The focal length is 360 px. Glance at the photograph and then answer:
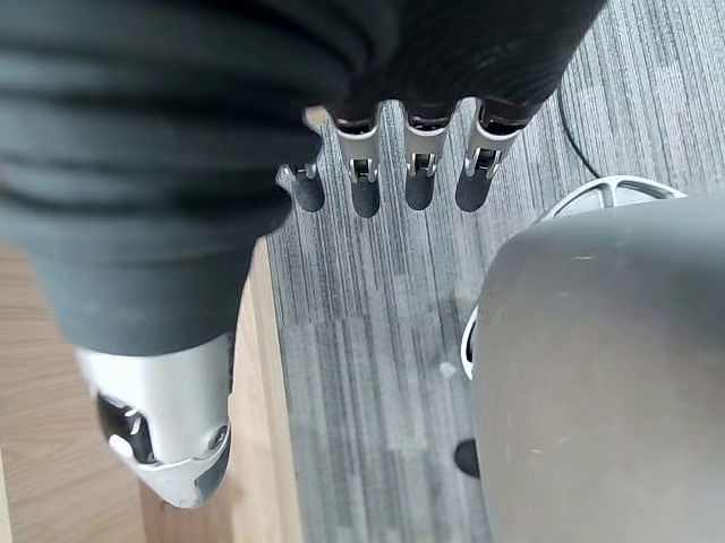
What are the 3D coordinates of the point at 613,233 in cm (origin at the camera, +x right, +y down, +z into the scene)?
(6.9, -1.4, 9.3)

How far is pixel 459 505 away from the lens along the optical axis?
0.610m

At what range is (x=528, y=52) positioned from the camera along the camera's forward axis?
6.8 cm

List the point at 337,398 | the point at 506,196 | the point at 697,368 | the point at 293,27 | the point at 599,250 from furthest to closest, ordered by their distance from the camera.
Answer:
the point at 337,398 → the point at 506,196 → the point at 599,250 → the point at 697,368 → the point at 293,27

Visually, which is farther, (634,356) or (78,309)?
(634,356)

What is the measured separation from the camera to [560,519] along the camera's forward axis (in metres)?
0.102

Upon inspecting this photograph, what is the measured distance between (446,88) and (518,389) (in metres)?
0.089

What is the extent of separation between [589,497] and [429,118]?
0.118 metres

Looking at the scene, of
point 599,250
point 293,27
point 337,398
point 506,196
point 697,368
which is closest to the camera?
point 293,27

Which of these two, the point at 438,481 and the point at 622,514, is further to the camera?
the point at 438,481

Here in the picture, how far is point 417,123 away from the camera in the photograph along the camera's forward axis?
0.124 metres

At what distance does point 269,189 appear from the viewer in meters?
0.062

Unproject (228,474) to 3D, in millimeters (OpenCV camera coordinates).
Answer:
(-225, 358, 689)

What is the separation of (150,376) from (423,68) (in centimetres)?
7.7

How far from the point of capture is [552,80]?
8.4 centimetres

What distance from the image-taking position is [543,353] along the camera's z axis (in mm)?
104

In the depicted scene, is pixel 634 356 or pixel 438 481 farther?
pixel 438 481

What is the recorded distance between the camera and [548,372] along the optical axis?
0.102 metres

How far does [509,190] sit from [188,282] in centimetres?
64.3

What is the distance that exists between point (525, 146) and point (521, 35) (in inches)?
24.65

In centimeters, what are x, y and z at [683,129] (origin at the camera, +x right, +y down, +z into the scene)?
(50.0, -23.5, 52.4)

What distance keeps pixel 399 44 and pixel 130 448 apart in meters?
0.090

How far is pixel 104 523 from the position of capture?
26.77 inches
